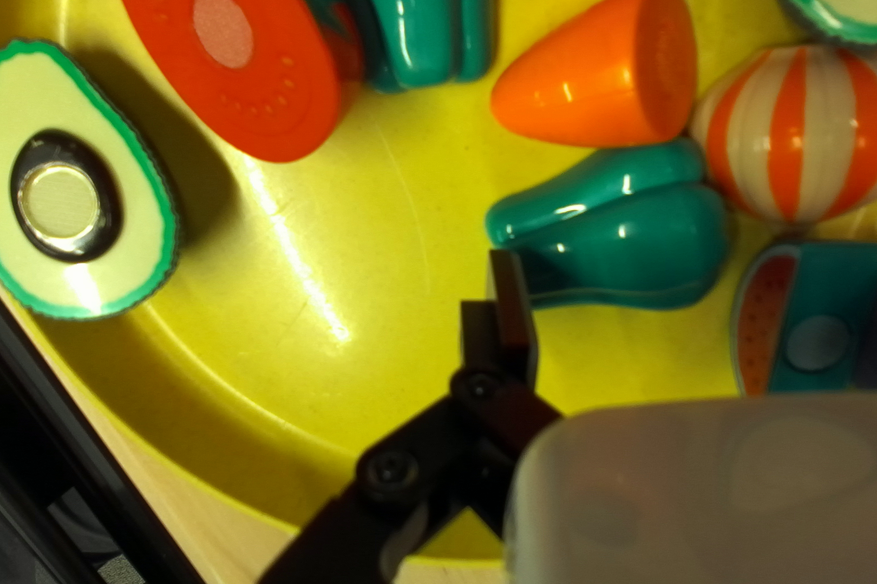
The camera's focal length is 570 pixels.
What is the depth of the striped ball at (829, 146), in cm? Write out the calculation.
Actual size ≈ 4.0 cm
Edges: (785, 47), (856, 207)
Size in pixels = √((856 - 785)² + (207 - 47)²) = 175 px
Distance from the camera = focal length · actual size / size in pixels = 570 · 4.0 / 175 = 13.0 cm
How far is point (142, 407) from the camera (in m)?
0.169
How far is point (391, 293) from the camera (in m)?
0.169
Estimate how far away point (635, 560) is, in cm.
6.1
